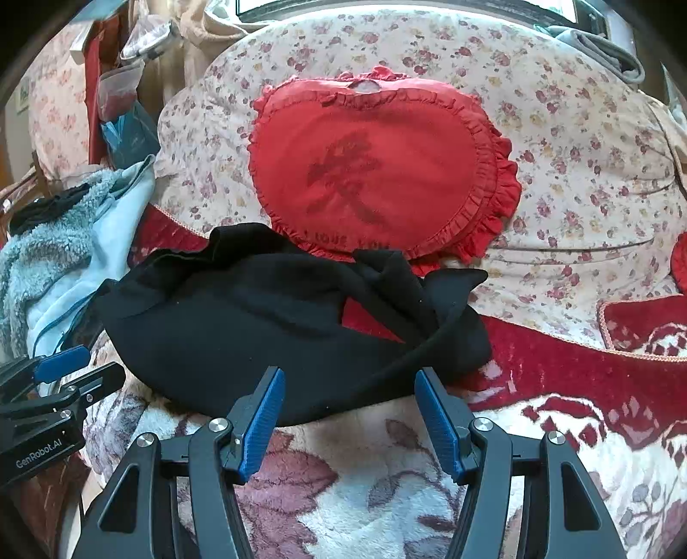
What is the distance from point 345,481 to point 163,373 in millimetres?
181

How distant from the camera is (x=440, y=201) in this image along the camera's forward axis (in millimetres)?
307

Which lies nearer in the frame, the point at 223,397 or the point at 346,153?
the point at 223,397

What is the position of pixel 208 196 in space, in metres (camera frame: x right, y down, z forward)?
(-0.322, -0.253, 0.523)

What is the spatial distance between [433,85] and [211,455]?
396 millimetres

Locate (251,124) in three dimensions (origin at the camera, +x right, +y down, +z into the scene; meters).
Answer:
(-0.219, -0.418, 0.484)

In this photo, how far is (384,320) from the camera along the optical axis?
10.08 inches

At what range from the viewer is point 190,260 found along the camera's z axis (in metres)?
0.284

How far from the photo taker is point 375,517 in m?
0.141

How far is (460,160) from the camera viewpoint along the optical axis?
27.3 centimetres

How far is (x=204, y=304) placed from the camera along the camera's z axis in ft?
0.868

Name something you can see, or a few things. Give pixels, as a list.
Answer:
- red patterned cover (579, 379)

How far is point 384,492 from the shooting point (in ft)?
0.503

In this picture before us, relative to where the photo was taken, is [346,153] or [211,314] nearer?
[211,314]

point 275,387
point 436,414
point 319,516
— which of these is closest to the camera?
point 436,414

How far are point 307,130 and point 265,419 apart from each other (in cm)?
35.4

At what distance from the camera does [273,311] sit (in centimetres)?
25.7

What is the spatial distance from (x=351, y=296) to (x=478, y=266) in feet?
0.826
